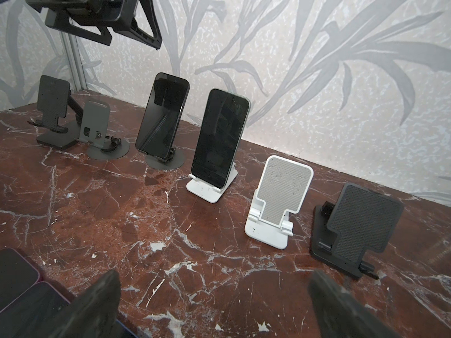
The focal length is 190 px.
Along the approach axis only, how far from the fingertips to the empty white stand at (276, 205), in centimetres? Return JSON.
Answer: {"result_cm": 17.4}
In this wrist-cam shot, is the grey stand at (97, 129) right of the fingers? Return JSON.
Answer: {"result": false}
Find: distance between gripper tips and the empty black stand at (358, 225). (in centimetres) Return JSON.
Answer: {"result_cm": 25.1}
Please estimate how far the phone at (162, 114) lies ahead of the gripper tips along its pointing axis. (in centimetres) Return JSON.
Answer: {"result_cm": 30.6}
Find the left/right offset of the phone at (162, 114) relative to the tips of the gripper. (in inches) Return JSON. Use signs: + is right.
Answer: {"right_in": -3.9}
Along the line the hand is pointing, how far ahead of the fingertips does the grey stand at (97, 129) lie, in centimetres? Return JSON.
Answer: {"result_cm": 29.8}
